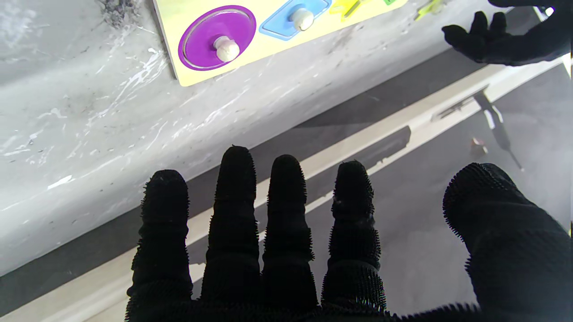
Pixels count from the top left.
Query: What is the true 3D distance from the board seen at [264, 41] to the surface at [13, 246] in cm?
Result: The direct distance between the board seen at [264, 41] and the surface at [13, 246] works out to 36.0 cm.
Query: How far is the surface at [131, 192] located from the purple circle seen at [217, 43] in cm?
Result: A straight line from the surface at [131, 192] to the purple circle seen at [217, 43] would be 28.8 cm long.
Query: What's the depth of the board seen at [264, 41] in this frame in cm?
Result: The camera is separated from the board seen at [264, 41] by 16.8 cm.
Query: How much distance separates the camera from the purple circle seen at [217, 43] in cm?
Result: The purple circle seen at [217, 43] sits 14.1 cm from the camera.
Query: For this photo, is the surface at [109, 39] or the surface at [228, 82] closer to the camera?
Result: Comparing the surface at [109, 39] and the surface at [228, 82], the smaller distance from the camera belongs to the surface at [109, 39].
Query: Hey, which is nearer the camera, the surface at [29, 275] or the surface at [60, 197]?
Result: Of the surface at [60, 197] and the surface at [29, 275], the one nearer the lens is the surface at [60, 197].
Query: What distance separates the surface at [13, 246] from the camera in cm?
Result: The estimated depth of the surface at [13, 246] from the camera is 27.2 cm.
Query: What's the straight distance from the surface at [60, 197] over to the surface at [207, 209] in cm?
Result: The surface at [207, 209] lies at a distance from the surface at [60, 197] of about 24.3 cm.
